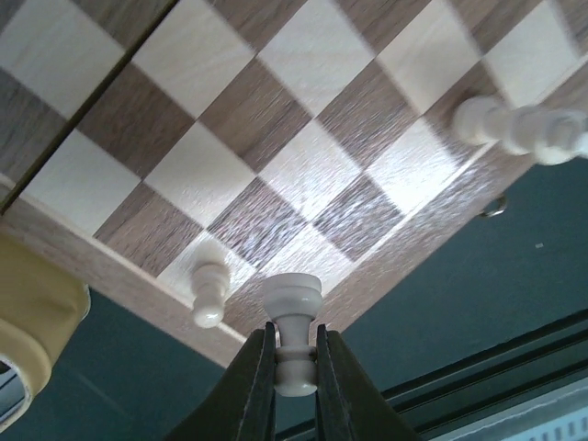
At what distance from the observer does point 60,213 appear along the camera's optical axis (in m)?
0.133

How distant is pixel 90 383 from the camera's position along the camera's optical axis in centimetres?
19.8

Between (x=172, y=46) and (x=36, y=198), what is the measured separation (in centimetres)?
7.4

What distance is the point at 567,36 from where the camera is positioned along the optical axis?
137 mm

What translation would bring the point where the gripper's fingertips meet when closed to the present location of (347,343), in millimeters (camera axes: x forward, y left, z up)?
(118, -30, -38)

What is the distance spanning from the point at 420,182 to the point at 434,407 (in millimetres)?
179

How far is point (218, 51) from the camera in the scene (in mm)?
120

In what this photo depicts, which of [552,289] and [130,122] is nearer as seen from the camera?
[130,122]

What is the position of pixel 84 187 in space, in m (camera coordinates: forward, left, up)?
(0.131, 0.077, 0.013)

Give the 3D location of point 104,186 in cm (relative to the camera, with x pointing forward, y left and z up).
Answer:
(13.2, 7.0, 1.4)

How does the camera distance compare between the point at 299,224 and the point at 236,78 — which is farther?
the point at 299,224

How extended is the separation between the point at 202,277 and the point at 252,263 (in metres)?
0.022

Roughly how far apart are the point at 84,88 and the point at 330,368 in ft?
0.383

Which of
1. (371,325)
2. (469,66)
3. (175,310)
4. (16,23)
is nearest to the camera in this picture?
(16,23)

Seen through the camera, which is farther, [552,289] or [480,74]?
[552,289]

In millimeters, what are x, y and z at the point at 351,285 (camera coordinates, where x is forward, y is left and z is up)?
(168, -26, -29)

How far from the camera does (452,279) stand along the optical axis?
20.7cm

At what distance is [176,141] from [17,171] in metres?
0.056

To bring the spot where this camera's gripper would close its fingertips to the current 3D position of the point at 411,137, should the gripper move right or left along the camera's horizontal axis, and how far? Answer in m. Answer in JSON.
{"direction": "right", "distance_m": 0.046}

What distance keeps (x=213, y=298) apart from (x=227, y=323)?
0.114 ft

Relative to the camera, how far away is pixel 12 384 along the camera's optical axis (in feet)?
0.553

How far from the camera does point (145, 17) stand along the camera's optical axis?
11.3 centimetres

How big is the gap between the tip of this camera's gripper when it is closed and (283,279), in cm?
2.0

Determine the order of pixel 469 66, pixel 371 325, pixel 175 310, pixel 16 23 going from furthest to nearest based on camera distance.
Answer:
pixel 371 325
pixel 175 310
pixel 469 66
pixel 16 23

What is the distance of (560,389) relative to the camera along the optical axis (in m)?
0.261

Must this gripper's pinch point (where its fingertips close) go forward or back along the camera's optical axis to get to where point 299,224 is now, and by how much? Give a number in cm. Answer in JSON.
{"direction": "forward", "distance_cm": 5.6}

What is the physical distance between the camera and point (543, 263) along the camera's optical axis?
213mm
